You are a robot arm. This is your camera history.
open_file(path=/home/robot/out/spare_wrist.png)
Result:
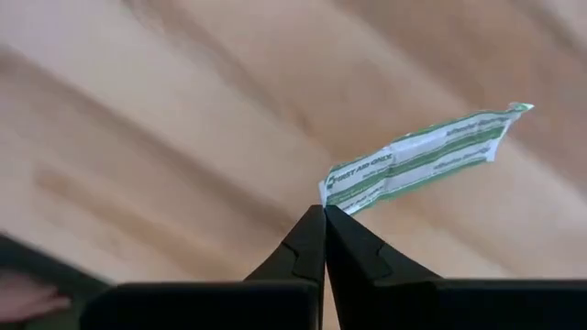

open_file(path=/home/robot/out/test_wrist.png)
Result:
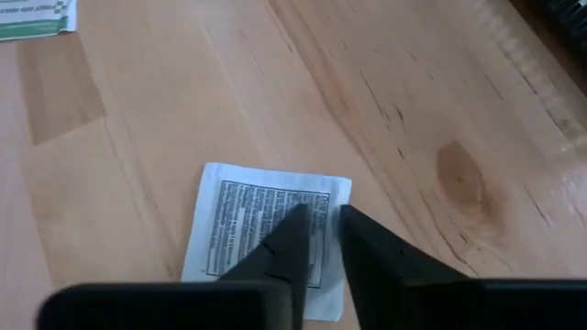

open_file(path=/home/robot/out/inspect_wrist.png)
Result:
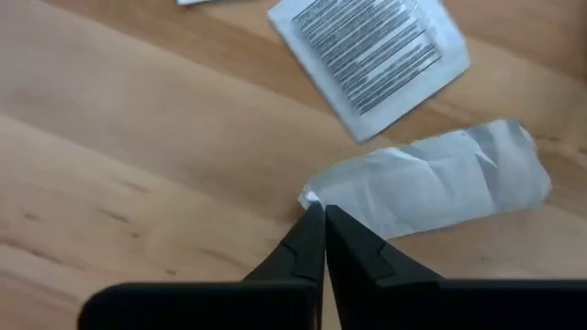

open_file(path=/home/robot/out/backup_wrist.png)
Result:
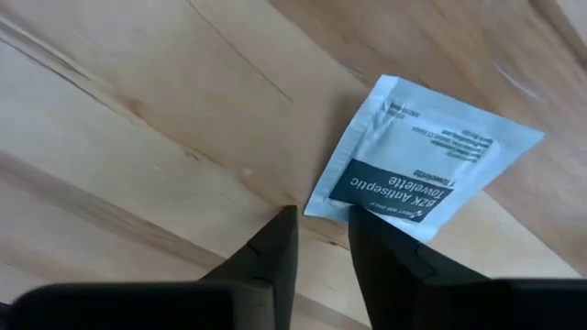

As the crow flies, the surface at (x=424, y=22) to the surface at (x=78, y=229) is 137 mm.
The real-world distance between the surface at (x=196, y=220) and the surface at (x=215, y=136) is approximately 38 mm.
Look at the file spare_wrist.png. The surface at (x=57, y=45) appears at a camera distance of 137 mm.
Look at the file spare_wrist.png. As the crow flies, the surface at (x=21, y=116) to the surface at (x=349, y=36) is 169 mm.
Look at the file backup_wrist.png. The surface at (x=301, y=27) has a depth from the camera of 75 mm.
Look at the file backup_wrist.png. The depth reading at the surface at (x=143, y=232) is 114 mm.
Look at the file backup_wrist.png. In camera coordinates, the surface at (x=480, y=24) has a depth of 75 mm.
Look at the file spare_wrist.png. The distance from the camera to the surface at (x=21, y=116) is 151 mm.
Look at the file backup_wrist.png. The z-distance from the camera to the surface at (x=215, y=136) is 92 mm.
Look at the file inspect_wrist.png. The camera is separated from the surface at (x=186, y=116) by 109 mm.
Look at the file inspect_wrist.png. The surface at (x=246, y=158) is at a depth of 111 mm.
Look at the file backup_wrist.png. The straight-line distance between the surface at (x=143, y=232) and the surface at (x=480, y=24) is 129 mm.
